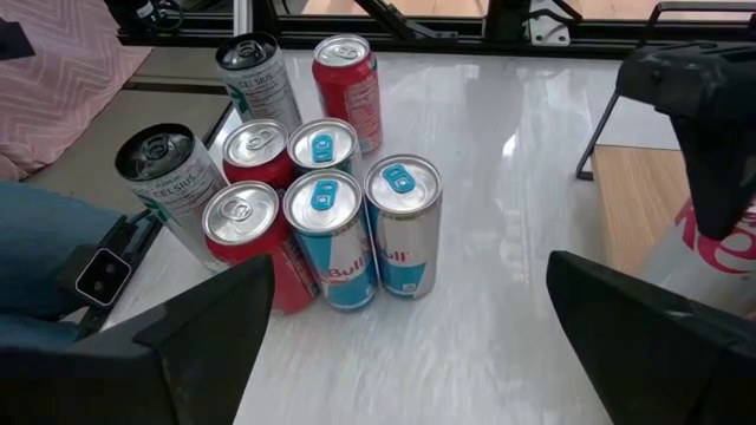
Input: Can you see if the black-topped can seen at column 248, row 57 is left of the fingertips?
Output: yep
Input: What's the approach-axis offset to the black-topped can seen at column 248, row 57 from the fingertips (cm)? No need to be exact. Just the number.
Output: 25
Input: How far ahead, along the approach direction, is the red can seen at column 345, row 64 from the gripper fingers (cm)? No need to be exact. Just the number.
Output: 28
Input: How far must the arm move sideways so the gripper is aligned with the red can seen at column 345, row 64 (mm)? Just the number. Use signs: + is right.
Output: -38
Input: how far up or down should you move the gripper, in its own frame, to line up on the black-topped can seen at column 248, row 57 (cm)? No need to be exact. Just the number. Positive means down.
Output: -7
